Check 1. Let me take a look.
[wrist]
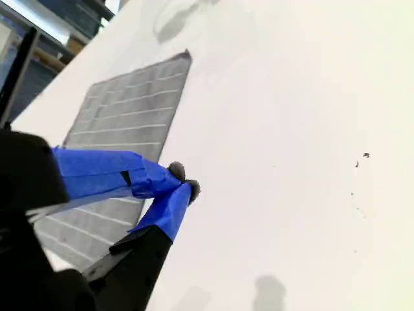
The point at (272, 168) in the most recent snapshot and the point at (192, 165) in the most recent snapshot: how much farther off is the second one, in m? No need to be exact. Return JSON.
{"answer_m": 0.05}
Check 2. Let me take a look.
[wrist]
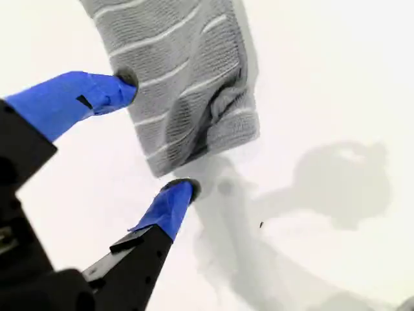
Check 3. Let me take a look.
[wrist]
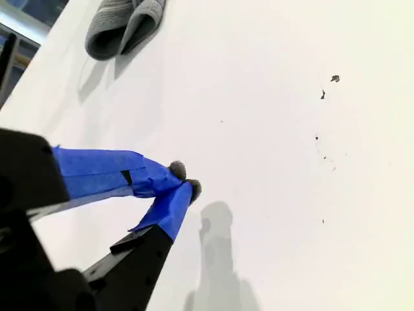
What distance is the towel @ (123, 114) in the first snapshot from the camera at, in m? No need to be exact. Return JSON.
{"answer_m": 0.37}
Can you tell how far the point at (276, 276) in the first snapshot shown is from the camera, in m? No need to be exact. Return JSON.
{"answer_m": 0.19}
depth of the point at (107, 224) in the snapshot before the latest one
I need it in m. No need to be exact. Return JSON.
{"answer_m": 0.25}
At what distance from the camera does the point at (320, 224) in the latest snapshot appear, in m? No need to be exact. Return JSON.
{"answer_m": 0.11}
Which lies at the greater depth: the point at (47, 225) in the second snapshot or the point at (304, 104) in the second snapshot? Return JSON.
{"answer": "point at (47, 225) in the second snapshot"}
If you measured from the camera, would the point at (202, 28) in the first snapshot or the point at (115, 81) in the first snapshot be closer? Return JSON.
{"answer": "point at (202, 28) in the first snapshot"}
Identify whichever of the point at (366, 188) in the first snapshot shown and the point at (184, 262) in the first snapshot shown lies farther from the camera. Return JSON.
{"answer": "point at (184, 262) in the first snapshot shown"}
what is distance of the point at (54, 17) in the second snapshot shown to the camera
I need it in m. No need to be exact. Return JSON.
{"answer_m": 0.20}
